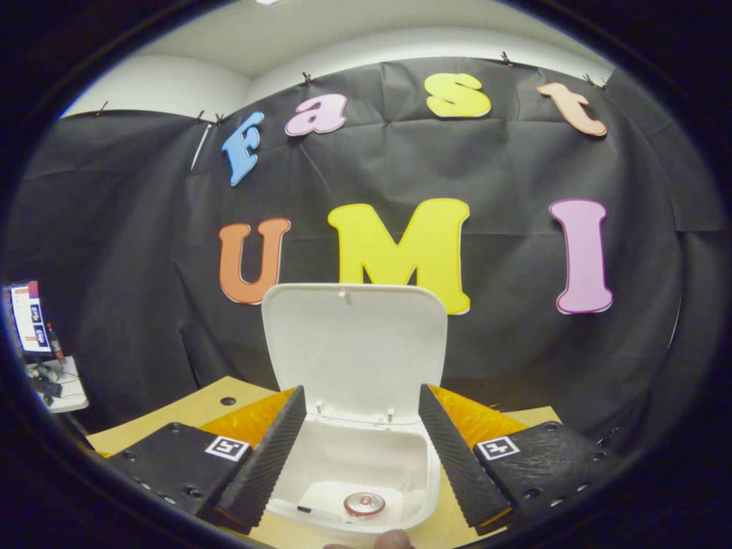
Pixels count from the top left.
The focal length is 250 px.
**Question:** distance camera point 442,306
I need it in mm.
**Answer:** 208 millimeters

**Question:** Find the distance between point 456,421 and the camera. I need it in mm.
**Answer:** 91 millimeters

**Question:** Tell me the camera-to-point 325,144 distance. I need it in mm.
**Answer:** 654 millimeters

